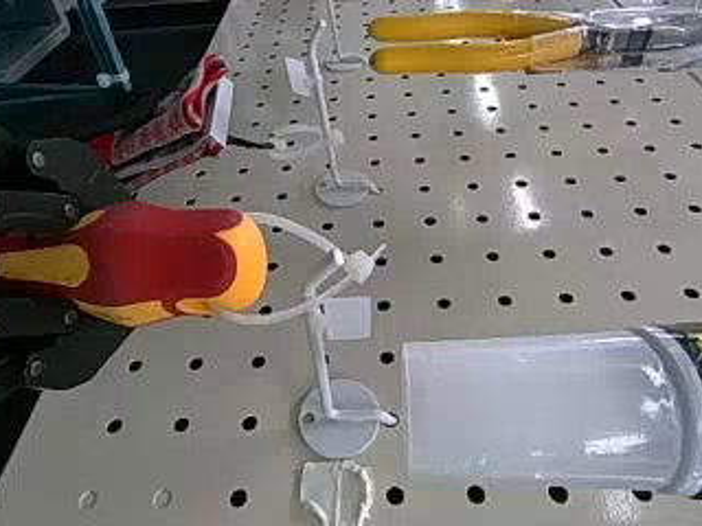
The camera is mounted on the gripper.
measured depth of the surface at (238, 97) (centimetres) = 38.5
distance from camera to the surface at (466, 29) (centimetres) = 24.2
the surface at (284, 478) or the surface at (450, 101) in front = surface at (284, 478)
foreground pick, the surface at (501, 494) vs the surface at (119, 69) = surface at (501, 494)
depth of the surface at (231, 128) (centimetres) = 35.4
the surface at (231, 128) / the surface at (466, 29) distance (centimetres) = 18.6
